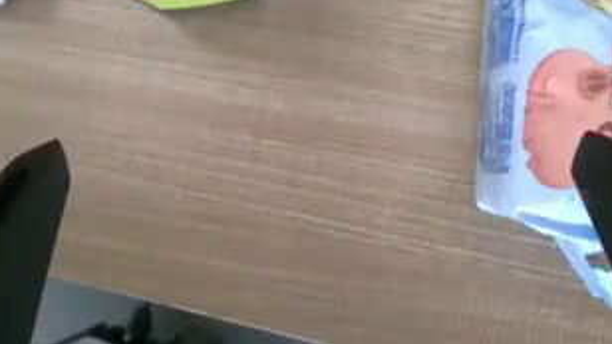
Query: What is the distance between the surface at (348, 64) and the surface at (153, 160), measured point to point? Answer in m.
Result: 0.125
Query: How far back from the lens is the surface at (100, 106)? Answer in m.
Result: 0.385
Query: Let me know the depth of the surface at (153, 160). Answer in m.
Result: 0.378
Query: what depth is the surface at (263, 160) at
Answer in m.
Result: 0.367
Query: Relative to the surface at (557, 80), how far back does the surface at (350, 114) sit? Answer in m.
Result: 0.093
Query: How long would a straight line from the surface at (263, 160) to the surface at (557, 80) be? Answer in m.
Result: 0.163
